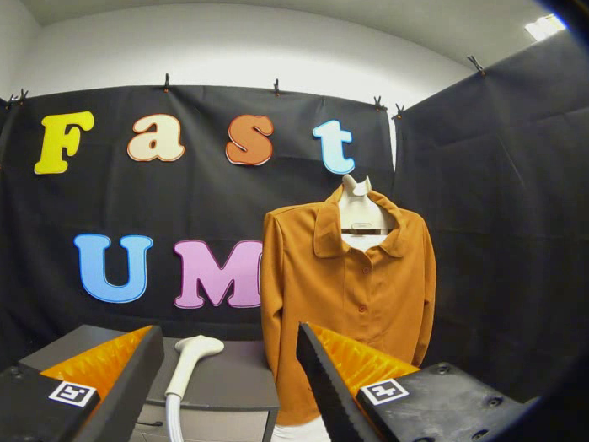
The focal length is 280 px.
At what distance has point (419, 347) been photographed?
2.030 feet

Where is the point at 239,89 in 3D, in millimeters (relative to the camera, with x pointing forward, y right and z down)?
(1076, -214, -665)

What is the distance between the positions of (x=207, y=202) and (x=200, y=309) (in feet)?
1.59

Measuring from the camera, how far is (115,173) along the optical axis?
87.0cm

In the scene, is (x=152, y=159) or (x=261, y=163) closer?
(x=152, y=159)

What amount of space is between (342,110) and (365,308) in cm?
107.5

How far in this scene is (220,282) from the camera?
39.39 inches

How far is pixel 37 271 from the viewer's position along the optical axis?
71.7 centimetres

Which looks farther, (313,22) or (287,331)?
(313,22)

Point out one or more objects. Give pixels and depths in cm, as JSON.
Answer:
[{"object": "orange-brown button shirt", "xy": [349, 293], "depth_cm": 56.6}, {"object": "grey cabinet", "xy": [227, 386], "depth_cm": 43.2}, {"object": "white mannequin torso", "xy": [359, 209], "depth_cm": 61.5}]

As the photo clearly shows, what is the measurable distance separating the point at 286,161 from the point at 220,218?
379 mm

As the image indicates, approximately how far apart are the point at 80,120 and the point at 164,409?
117.2cm

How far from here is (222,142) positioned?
103.7cm

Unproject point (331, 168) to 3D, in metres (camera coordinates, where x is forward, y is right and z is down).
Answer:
(1.173, 0.167, -0.257)

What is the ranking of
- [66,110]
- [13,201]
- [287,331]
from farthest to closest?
[66,110] → [13,201] → [287,331]

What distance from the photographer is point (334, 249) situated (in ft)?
1.85

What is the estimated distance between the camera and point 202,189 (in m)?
1.00

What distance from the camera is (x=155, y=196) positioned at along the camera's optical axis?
937 millimetres
